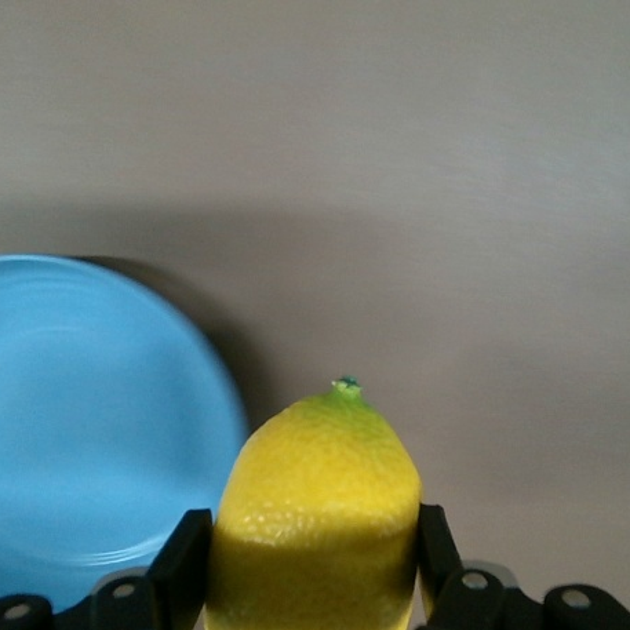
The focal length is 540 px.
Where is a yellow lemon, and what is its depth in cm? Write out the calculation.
Position in the image: (312, 530)
Opposite edges: (218, 514), (417, 529)
Apparent size = √((417 − 218)² + (529 − 514)²) = 200 px
Physical size ≈ 5.3 cm
Depth = focal length × physical size / apparent size = 540 × 5.3 / 200 = 14.3 cm
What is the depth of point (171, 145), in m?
0.256
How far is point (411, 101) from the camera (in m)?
0.252
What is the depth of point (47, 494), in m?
0.286
